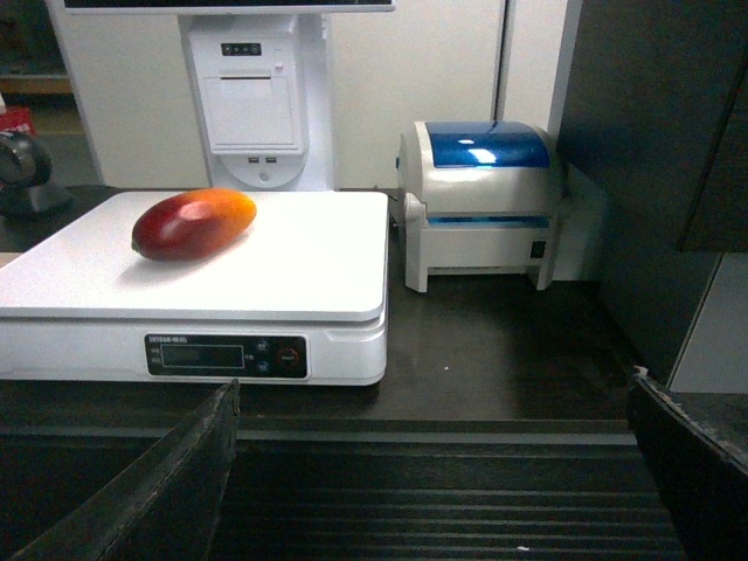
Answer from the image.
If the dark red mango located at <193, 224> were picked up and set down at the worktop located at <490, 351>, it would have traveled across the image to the right.
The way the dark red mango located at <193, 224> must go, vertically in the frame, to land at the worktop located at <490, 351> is down.
